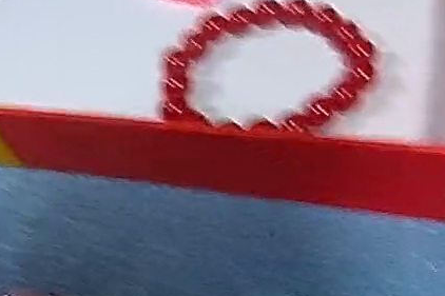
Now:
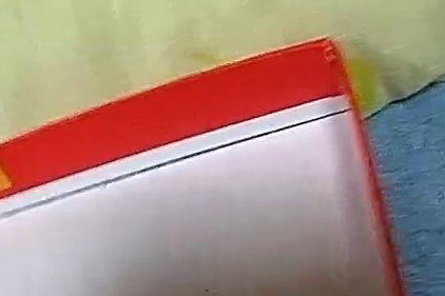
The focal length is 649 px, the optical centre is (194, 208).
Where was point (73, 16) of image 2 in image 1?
out of view
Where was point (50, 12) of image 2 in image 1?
out of view
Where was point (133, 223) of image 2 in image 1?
out of view
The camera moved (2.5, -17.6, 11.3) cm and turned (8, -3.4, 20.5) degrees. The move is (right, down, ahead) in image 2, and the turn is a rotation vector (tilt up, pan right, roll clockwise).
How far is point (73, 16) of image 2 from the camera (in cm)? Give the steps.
Same point in image 1: out of view, so can't triangulate
Estimated depth: about 20.7 cm
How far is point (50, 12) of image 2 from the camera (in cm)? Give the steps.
Same point in image 1: out of view, so can't triangulate
Estimated depth: about 20.8 cm
